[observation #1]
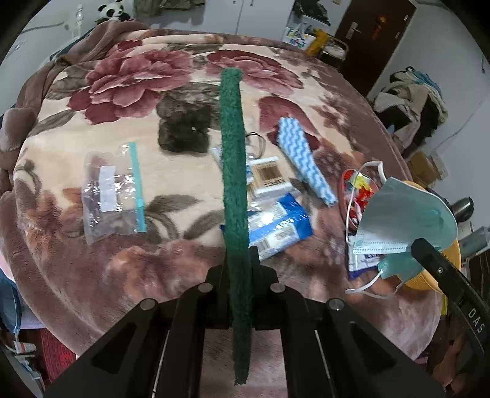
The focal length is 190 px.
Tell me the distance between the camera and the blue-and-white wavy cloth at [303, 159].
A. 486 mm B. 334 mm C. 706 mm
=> B. 334 mm
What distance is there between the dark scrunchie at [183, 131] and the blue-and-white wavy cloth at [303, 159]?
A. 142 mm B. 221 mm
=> B. 221 mm
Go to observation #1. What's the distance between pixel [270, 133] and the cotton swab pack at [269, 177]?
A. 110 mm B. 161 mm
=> B. 161 mm
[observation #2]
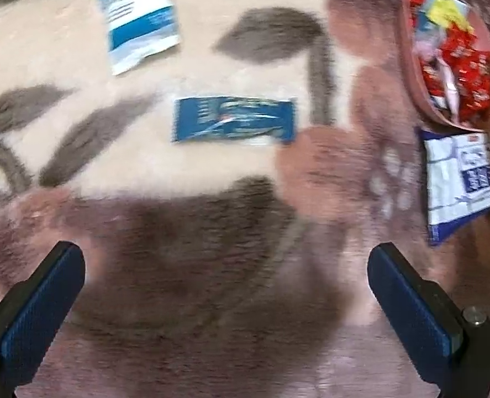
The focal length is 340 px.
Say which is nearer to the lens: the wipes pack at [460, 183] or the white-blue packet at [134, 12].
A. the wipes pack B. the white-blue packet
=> B. the white-blue packet
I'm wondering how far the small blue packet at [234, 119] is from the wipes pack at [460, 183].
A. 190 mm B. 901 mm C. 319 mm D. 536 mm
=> A. 190 mm
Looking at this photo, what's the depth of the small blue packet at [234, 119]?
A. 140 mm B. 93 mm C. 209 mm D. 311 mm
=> C. 209 mm
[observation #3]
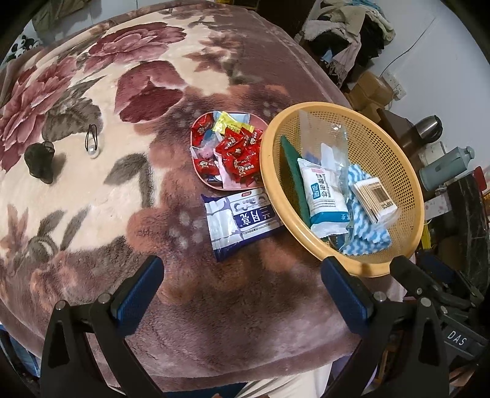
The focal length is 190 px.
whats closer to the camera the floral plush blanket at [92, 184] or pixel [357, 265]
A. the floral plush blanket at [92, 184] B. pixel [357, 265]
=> B. pixel [357, 265]
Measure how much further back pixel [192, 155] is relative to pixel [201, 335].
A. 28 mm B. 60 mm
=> B. 60 mm
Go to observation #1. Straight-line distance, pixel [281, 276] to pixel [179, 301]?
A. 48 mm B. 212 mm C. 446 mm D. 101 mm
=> B. 212 mm
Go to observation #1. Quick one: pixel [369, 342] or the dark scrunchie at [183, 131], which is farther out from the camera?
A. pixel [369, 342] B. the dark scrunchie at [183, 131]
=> B. the dark scrunchie at [183, 131]
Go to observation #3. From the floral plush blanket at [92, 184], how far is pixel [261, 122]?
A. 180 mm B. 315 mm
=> B. 315 mm
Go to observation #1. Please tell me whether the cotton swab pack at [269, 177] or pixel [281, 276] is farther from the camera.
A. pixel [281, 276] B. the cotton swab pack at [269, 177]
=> B. the cotton swab pack at [269, 177]
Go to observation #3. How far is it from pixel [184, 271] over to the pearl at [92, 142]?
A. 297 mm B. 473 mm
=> A. 297 mm
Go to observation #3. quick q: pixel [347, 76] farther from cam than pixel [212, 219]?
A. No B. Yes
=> B. Yes
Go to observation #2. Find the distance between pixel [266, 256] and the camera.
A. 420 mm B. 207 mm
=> B. 207 mm
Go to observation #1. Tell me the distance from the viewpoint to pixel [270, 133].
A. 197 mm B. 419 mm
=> B. 419 mm
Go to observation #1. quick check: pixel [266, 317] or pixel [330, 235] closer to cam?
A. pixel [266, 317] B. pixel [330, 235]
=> A. pixel [266, 317]
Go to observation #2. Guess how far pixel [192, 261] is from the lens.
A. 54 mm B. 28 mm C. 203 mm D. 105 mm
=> C. 203 mm
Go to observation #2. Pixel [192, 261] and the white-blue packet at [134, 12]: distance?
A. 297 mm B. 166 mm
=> B. 166 mm
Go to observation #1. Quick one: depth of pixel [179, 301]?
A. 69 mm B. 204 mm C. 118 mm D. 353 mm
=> A. 69 mm
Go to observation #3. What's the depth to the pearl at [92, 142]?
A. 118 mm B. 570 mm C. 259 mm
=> C. 259 mm
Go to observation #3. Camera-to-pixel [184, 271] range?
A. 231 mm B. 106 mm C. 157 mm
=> A. 231 mm
